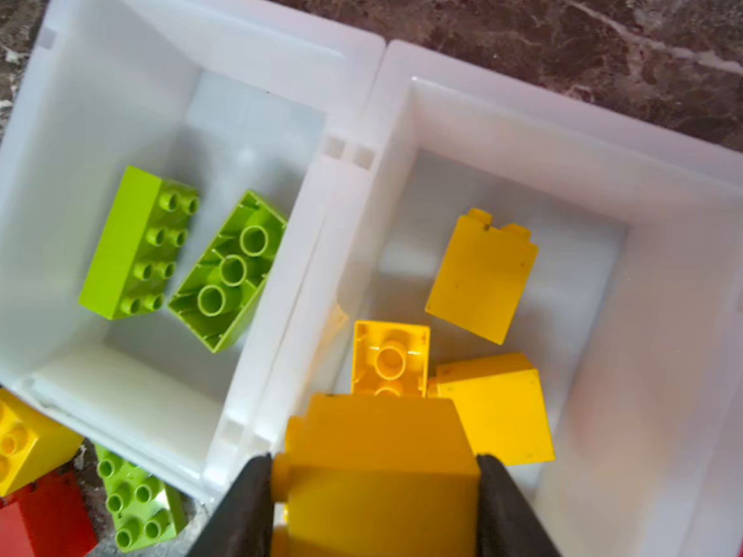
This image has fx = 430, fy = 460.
Is the yellow brick @ [490, 257] too wide to go between the gripper's fingers at their full opening of 7 cm?
[A] No [B] Yes
Answer: [A] No
Is the yellow brick @ [490, 257] found to the left or right of the studs-up green brick @ [144, 236] in this wrist-cam image?
[A] left [B] right
Answer: [B] right
